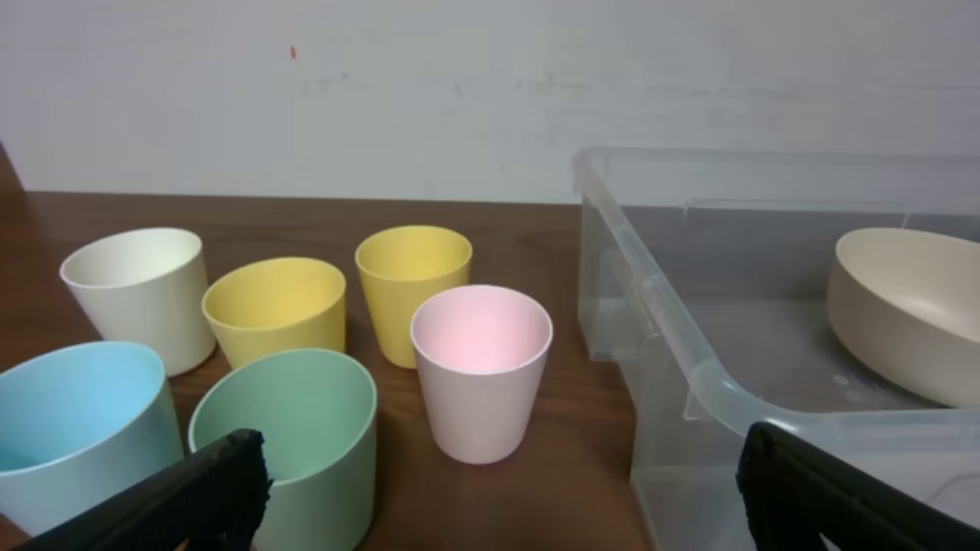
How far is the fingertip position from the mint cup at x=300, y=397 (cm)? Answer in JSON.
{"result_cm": 18.7}
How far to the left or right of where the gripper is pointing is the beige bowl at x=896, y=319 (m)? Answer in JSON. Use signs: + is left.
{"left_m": -0.254}
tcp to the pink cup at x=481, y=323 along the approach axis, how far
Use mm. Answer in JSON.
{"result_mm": 189}
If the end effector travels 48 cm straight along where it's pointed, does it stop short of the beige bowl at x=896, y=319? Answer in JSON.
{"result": false}
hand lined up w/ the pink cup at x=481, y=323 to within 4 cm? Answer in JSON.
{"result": false}
